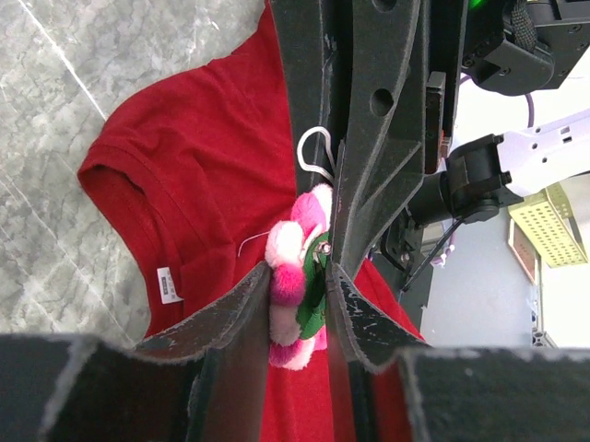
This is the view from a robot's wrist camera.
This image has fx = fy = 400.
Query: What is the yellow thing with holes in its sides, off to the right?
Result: A plastic basket
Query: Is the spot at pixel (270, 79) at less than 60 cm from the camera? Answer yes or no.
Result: yes
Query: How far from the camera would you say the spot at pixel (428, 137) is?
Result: 17.5 cm
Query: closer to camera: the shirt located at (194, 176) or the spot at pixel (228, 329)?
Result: the spot at pixel (228, 329)
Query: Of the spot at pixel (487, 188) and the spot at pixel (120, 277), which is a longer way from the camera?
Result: the spot at pixel (487, 188)
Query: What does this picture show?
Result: A robot gripper holds a fuzzy pink and white item with a green part, above a red garment on a grey marbled surface, with another robot arm nearby.
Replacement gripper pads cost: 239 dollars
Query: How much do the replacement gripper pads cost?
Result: 239 dollars
